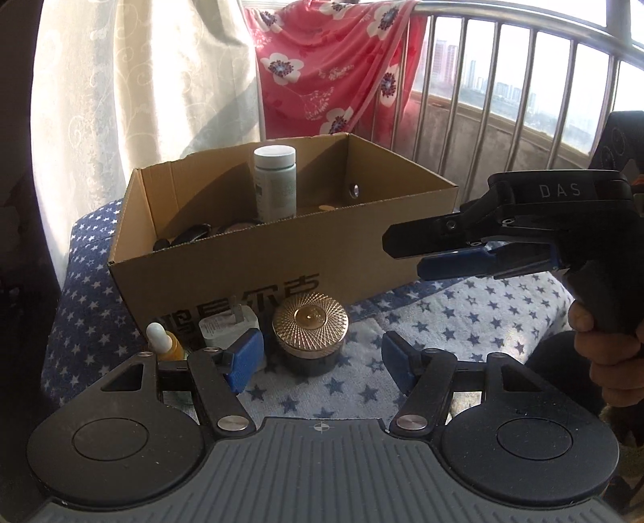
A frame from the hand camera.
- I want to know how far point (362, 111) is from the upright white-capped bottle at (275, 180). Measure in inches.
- 41.2 inches
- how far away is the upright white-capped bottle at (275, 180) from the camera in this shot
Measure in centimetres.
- 33.0 centimetres
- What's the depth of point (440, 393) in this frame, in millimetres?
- 73 millimetres
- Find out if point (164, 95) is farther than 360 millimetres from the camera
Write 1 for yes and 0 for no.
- 1
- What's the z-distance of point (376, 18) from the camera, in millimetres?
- 894 millimetres
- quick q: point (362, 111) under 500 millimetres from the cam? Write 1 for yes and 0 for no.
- 0
